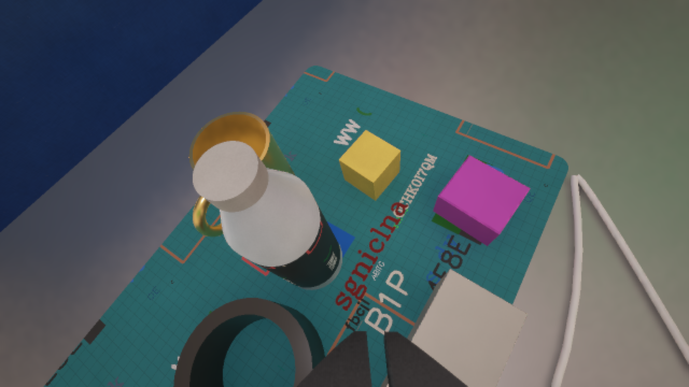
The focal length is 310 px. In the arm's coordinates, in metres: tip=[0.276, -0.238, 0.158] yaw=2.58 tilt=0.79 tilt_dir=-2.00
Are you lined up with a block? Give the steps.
Block: at (467, 330)
Where the gripper would land if it went straight down: (383, 336)
Offset right in the image ~ 0.052 m
Offset up in the image ~ 0.004 m
Image right, in the arm's axes = (cos(yaw), sin(yaw)) = (cos(2.58), sin(2.58)) = (-0.846, 0.533)
Image up, in the arm's axes = (-sin(yaw), cos(yaw)) = (-0.533, -0.846)
Move = offset right * image right + offset up * image up = 0.052 * (-0.846, 0.533) + 0.004 * (-0.533, -0.846) = (-0.046, 0.024) m
Target = tip + move = (0.276, -0.238) + (-0.046, 0.024) = (0.230, -0.214) m
Distance to move = sqrt((-0.046)**2 + 0.024**2) = 0.052 m
Lined up (within 0.02 m)? 0.052 >= 0.02, so no
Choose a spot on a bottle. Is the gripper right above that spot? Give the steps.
Bottle: at (268, 215)
Where the gripper would land if it went straight down: (383, 336)
Offset right in the image ~ -0.052 m
Offset up in the image ~ 0.053 m
Image right, in the arm's axes = (cos(yaw), sin(yaw)) = (cos(2.58), sin(2.58)) = (-0.846, 0.533)
Image up, in the arm's axes = (-sin(yaw), cos(yaw)) = (-0.533, -0.846)
Move = offset right * image right + offset up * image up = -0.052 * (-0.846, 0.533) + 0.053 * (-0.533, -0.846) = (0.016, -0.073) m
Target = tip + move = (0.276, -0.238) + (0.016, -0.073) = (0.292, -0.311) m
Distance to move = sqrt(0.016**2 + (-0.073)**2) = 0.075 m
Lined up (within 0.02 m)? 0.075 >= 0.02, so no
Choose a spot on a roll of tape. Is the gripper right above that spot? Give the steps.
Roll of tape: at (228, 325)
Where the gripper would land if it went straight down: (383, 336)
Offset right in the image ~ -0.120 m
Offset up in the image ~ 0.006 m
Image right, in the arm's axes = (cos(yaw), sin(yaw)) = (cos(2.58), sin(2.58)) = (-0.846, 0.533)
Image up, in the arm's axes = (-sin(yaw), cos(yaw)) = (-0.533, -0.846)
Move = offset right * image right + offset up * image up = -0.120 * (-0.846, 0.533) + 0.006 * (-0.533, -0.846) = (0.098, -0.069) m
Target = tip + move = (0.276, -0.238) + (0.098, -0.069) = (0.374, -0.307) m
Distance to move = sqrt(0.098**2 + (-0.069)**2) = 0.120 m
Lined up (within 0.02 m)? 0.120 >= 0.02, so no
